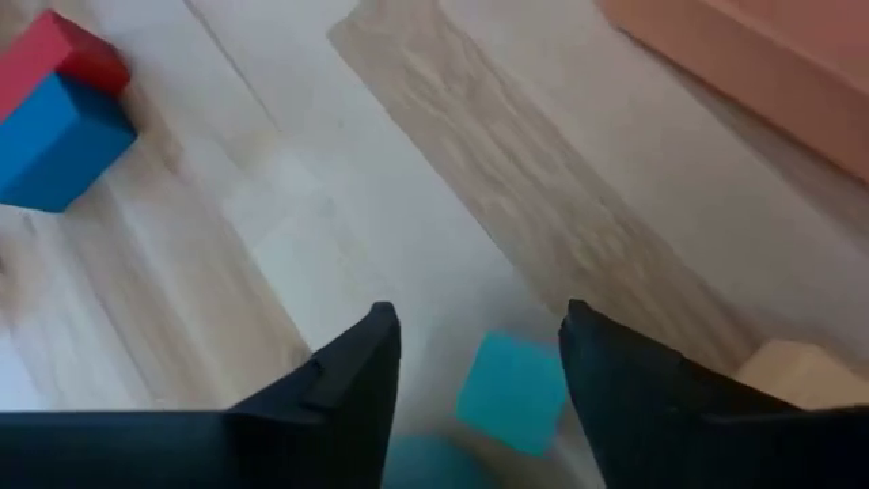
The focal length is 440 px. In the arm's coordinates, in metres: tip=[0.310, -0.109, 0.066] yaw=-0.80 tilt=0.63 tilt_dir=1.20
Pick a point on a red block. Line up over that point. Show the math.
Red block: at (56, 46)
Where the gripper would land: (511, 332)
Gap right in the image: about -0.193 m
Gap up in the image: about 0.126 m
Image right, in the arm's axes = (cos(yaw), sin(yaw)) = (cos(-0.80), sin(-0.80)) = (0.697, -0.717)
Image up, in the arm's axes = (-sin(yaw), cos(yaw)) = (0.717, 0.697)
Move = gap right * image right + gap up * image up = -0.193 * (0.697, -0.717) + 0.126 * (0.717, 0.697) = (-0.044, 0.226) m
Goal = tip + move = (0.310, -0.109) + (-0.044, 0.226) = (0.266, 0.117) m
Length of the move = sqrt((-0.044)^2 + 0.226^2) = 0.230 m
Lined up before moving (within 0.02 m)? 0.230 >= 0.02, so no
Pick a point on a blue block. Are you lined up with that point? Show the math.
Blue block: at (68, 133)
Where the gripper would land: (511, 332)
Gap right in the image: about -0.187 m
Gap up in the image: about 0.086 m
Image right, in the arm's axes = (cos(yaw), sin(yaw)) = (cos(-0.80), sin(-0.80)) = (0.697, -0.717)
Image up, in the arm's axes = (-sin(yaw), cos(yaw)) = (0.717, 0.697)
Move = gap right * image right + gap up * image up = -0.187 * (0.697, -0.717) + 0.086 * (0.717, 0.697) = (-0.069, 0.194) m
Goal = tip + move = (0.310, -0.109) + (-0.069, 0.194) = (0.241, 0.085) m
Length of the move = sqrt((-0.069)^2 + 0.194^2) = 0.206 m
Lined up (within 0.02 m)? 0.206 >= 0.02, so no
